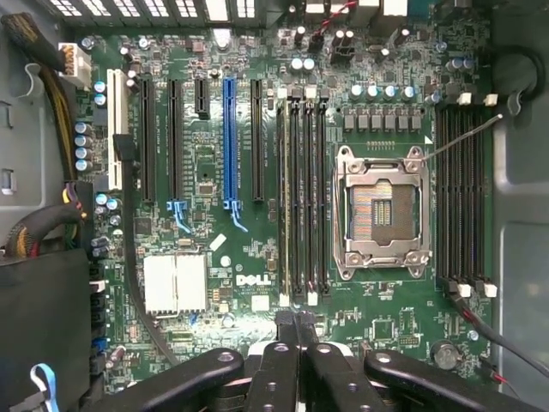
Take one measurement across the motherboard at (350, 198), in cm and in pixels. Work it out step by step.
Actual size ≈ 30.2 cm
Endpoints: (96, 208), (490, 194)
Size in the image = √((490 - 96)² + (208 - 194)²) = 394 px
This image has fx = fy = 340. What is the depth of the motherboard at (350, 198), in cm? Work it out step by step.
Depth = focal length × actual size / size in the image = 340 × 30.2 / 394 = 26.1 cm
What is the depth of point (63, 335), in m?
0.200
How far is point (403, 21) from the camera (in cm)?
24.1
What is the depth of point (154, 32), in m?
0.254
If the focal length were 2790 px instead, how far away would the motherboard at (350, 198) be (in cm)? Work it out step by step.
Depth = focal length × actual size / size in the image = 2790 × 30.2 / 394 = 213.9 cm
